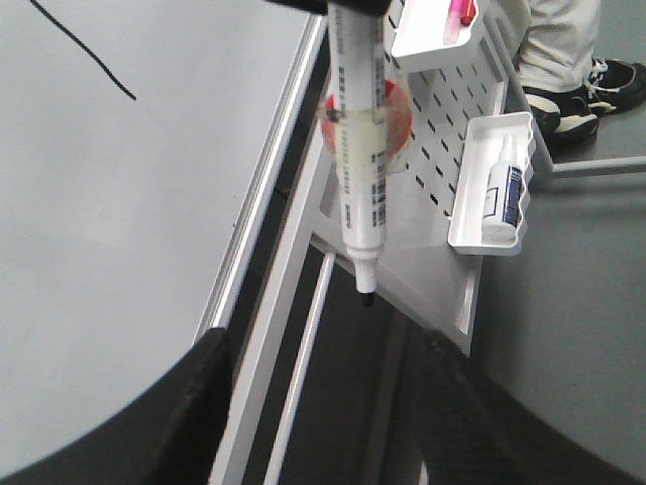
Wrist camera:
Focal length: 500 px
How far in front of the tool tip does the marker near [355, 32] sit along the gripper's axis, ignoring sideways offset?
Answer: approximately 3.6 centimeters
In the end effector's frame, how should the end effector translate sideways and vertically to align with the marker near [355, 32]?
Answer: 0.9 centimeters to the right, 7.2 centimeters up
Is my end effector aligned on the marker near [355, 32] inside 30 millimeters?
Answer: no
